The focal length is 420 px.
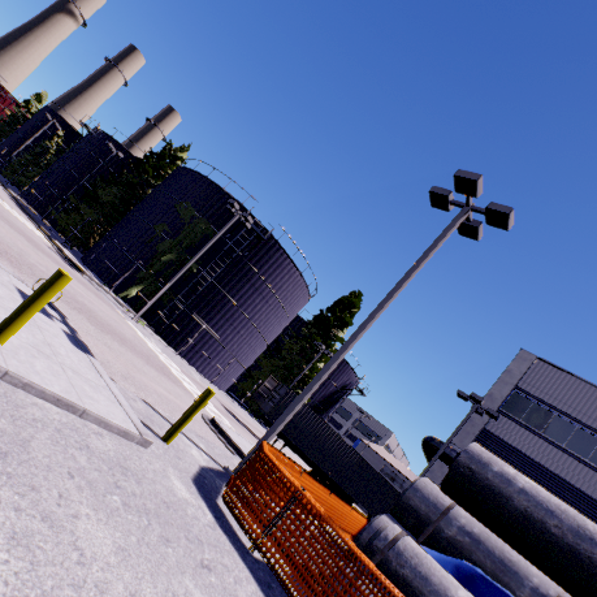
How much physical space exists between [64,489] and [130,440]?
2.66 metres

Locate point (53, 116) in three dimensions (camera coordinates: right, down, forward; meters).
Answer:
(-37.04, -27.40, 60.57)

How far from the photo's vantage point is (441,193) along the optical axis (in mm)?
12742

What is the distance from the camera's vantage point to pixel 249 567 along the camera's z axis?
587cm

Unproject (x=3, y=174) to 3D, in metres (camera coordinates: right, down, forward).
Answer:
(-41.00, -17.09, 54.85)

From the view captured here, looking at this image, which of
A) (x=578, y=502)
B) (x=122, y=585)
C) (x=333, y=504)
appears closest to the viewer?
(x=122, y=585)

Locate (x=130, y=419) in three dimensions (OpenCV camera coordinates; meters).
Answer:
(-2.84, 2.03, 6.71)

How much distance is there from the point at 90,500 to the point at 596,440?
88.9 feet

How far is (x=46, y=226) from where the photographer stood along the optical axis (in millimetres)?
35791

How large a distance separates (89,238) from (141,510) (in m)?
41.0

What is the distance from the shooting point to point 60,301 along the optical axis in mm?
12261

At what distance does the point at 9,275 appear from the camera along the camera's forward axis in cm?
850

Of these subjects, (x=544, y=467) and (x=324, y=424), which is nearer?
(x=544, y=467)

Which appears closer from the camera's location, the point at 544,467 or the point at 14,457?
the point at 14,457

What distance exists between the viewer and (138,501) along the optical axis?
4779mm

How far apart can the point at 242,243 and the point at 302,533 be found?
94.1ft

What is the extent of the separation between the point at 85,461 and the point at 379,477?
27.1m

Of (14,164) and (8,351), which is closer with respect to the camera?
(8,351)

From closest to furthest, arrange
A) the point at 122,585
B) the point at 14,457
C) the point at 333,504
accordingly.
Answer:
1. the point at 122,585
2. the point at 14,457
3. the point at 333,504

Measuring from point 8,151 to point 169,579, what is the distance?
73119 mm

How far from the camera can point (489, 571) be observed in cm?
1170

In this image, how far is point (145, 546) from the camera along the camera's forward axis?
404 cm

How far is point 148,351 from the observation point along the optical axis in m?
19.3
